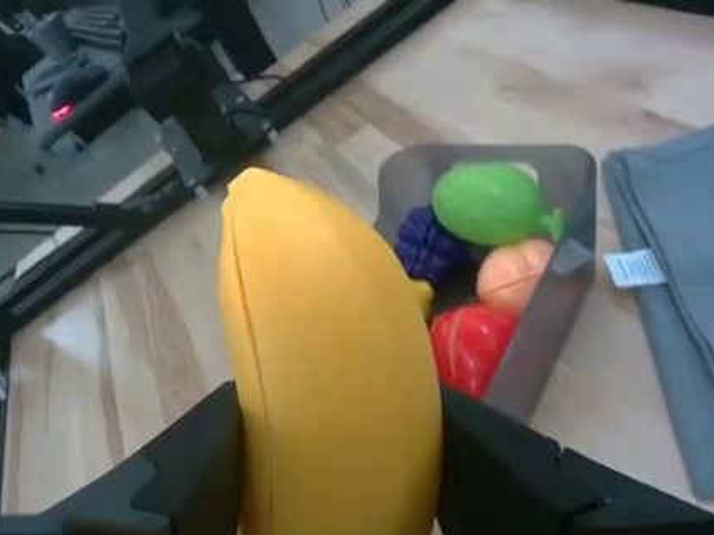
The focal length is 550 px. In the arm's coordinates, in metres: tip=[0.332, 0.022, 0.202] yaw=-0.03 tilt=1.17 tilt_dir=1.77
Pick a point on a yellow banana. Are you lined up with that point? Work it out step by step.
Yellow banana: at (329, 423)
Spot straight below the gripper: (332, 397)
Offset right in the image: about 0.007 m
Offset up in the image: about -0.018 m
Image right, in the arm's axes = (cos(yaw), sin(yaw)) = (cos(-0.03), sin(-0.03)) = (1.000, -0.030)
Image up, in the arm's axes = (-sin(yaw), cos(yaw)) = (0.030, 1.000)
Move = offset right * image right + offset up * image up = 0.007 * (1.000, -0.030) + (-0.018) * (0.030, 1.000) = (0.006, -0.018) m
Target = tip + move = (0.332, 0.022) + (0.006, -0.018) = (0.338, 0.004) m
Length of the move = sqrt(0.006^2 + (-0.018)^2) = 0.019 m
Lined up (within 0.02 m)? 0.019 < 0.02, so yes
